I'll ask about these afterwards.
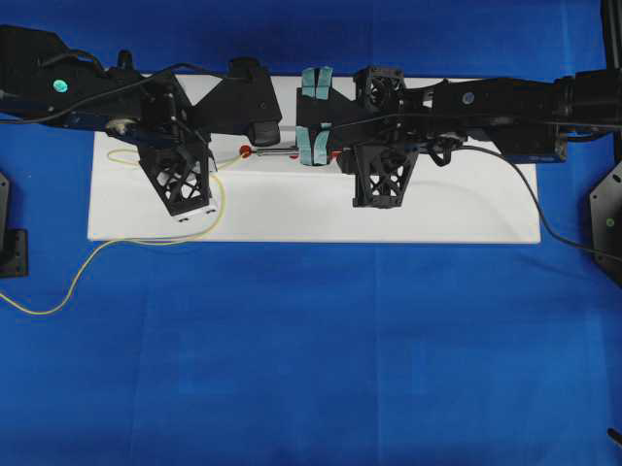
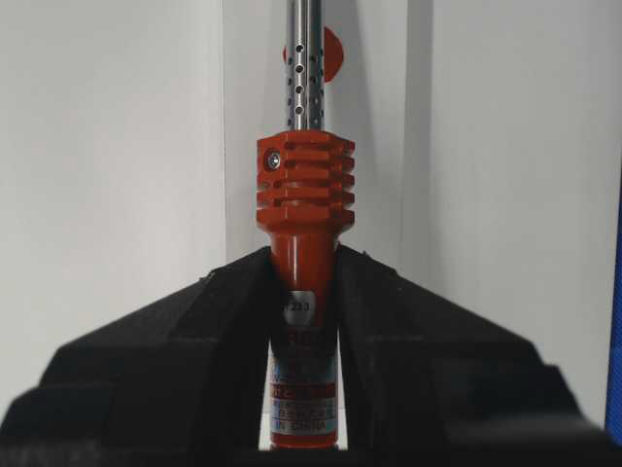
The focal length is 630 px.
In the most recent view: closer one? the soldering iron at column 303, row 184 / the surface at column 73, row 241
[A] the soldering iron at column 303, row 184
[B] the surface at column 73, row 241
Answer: A
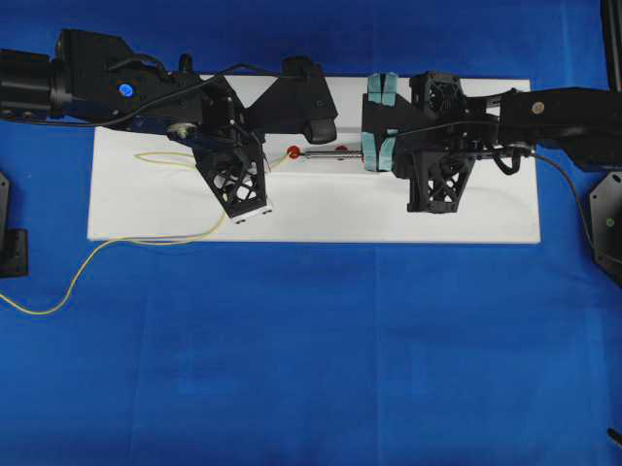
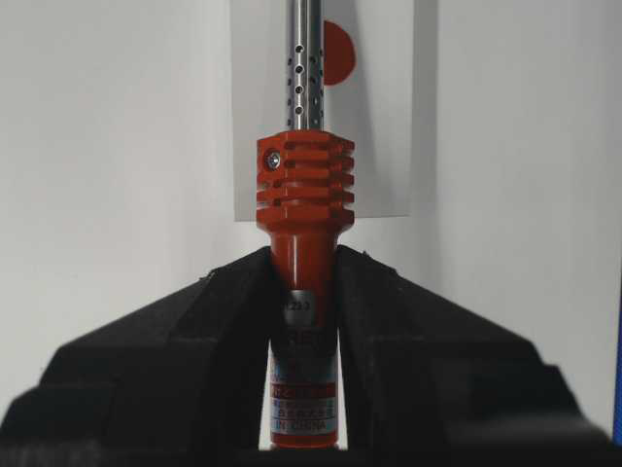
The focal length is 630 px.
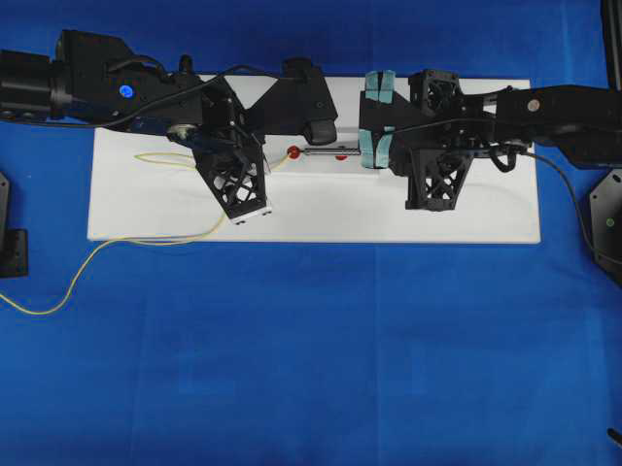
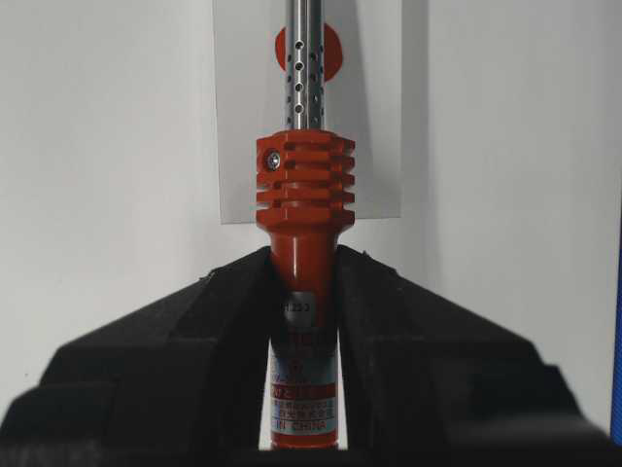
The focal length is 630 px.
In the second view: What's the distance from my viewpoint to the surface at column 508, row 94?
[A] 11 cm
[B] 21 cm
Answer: B
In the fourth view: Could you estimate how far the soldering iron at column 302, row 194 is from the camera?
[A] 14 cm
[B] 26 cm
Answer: A
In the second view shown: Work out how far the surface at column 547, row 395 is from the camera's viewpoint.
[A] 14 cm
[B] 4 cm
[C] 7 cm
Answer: C
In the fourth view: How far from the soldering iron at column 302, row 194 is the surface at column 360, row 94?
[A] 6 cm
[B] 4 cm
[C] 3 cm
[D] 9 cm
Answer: A
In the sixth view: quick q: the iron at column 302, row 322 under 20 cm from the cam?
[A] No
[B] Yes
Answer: B
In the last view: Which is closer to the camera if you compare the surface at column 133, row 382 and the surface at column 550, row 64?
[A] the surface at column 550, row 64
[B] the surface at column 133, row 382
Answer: B
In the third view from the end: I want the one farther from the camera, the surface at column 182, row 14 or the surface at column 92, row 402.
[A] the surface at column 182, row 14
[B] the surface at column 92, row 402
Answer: A
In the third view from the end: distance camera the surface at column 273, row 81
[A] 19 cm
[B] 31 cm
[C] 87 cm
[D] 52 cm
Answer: A
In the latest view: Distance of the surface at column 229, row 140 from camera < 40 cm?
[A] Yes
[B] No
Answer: A
